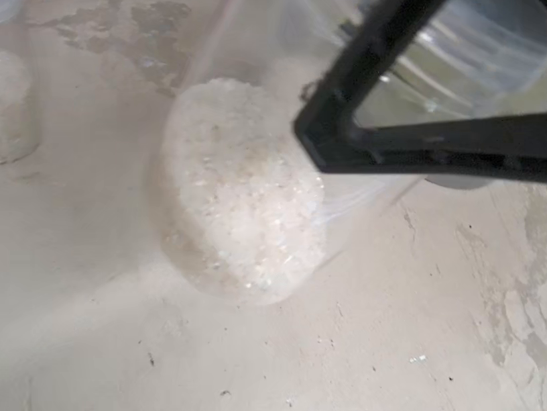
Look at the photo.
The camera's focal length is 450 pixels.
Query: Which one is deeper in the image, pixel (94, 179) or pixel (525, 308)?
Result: pixel (525, 308)
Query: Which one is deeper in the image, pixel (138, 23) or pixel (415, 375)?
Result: pixel (138, 23)
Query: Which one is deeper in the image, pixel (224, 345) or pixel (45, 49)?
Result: pixel (45, 49)
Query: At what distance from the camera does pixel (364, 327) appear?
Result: approximately 320 millimetres
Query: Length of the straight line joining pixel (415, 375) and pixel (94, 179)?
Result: approximately 256 millimetres
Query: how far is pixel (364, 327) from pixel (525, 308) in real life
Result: approximately 165 millimetres
